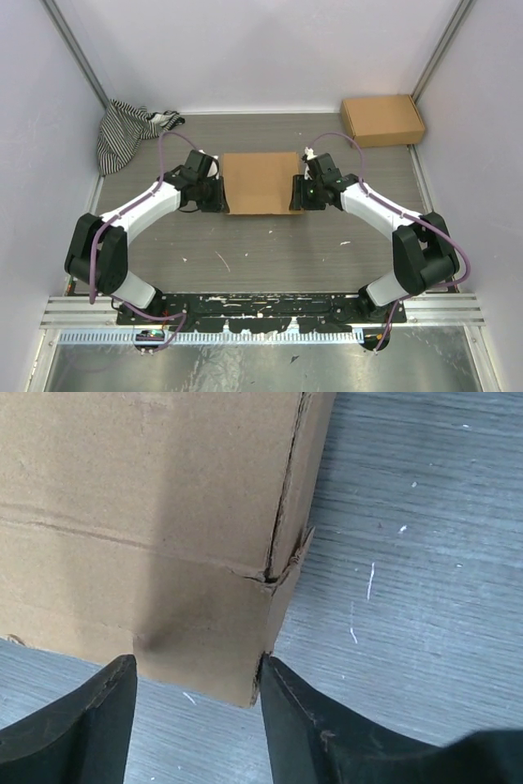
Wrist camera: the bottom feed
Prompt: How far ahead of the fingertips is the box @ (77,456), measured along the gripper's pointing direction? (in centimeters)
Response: ~4 cm

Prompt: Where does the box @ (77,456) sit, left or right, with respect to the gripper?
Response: Left

